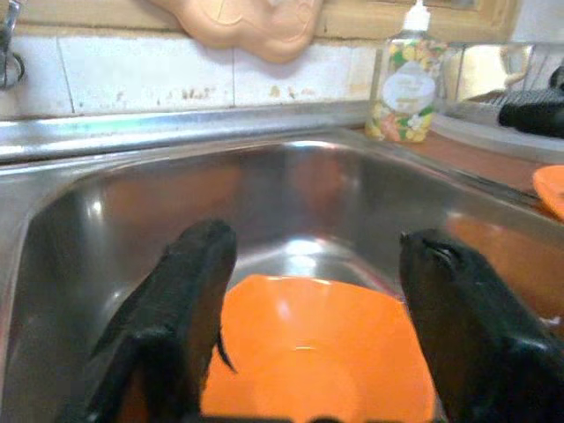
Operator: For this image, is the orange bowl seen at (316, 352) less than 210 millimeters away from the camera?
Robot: no
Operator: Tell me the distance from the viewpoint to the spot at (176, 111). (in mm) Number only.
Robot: 421
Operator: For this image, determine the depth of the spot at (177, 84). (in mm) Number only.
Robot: 410
